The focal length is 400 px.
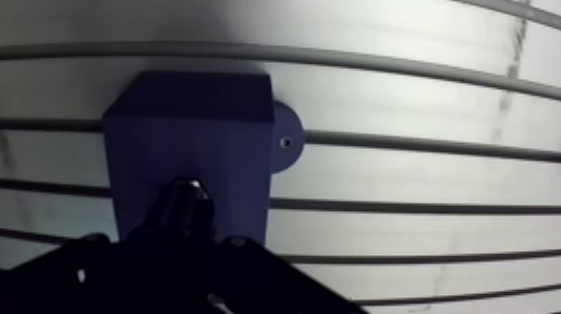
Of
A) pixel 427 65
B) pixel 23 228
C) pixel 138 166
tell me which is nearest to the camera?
pixel 138 166

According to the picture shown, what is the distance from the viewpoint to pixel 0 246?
27.9cm

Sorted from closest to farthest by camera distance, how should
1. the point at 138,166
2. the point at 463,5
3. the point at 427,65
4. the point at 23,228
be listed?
the point at 138,166 < the point at 463,5 < the point at 427,65 < the point at 23,228

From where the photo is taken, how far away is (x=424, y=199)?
0.894 ft

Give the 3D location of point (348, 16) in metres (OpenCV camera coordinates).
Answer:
(0.038, -0.078, 0.212)

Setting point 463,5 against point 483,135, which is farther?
point 483,135

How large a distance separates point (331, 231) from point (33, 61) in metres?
0.23

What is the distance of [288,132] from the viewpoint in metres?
0.23

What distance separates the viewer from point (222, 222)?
0.19m

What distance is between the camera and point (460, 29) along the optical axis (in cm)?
21.6

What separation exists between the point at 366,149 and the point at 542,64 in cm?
14.0

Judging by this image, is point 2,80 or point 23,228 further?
point 23,228

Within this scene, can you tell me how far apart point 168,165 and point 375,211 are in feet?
0.53

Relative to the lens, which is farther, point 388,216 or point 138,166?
point 388,216

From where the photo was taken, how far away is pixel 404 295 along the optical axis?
1.051 ft

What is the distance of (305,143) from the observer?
0.817 feet

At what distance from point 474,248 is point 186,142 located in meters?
0.25

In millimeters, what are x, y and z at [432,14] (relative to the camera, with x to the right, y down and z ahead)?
(89, -83, 212)

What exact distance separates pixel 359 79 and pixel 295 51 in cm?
4.0

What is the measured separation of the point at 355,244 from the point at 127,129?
190 mm

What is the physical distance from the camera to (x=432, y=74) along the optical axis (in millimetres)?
235

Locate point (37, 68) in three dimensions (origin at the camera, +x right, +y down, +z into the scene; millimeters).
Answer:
(-151, -56, 213)

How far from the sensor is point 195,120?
163 mm
